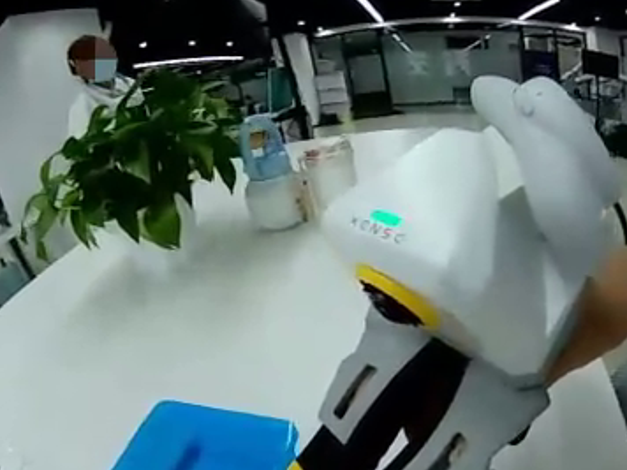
In the real scene, point x=118, y=337 and point x=2, y=271 are separated by 353.5 cm, point to point.
Point x=520, y=273 has a depth from the camera of 7.8 cm.
From where the picture was taken, point x=423, y=78 is about 514.2 cm away.
Checking point x=2, y=271 against point x=391, y=66, the one with less depth is point x=2, y=271.
The camera is separated from point x=379, y=398 by 13.7 cm.
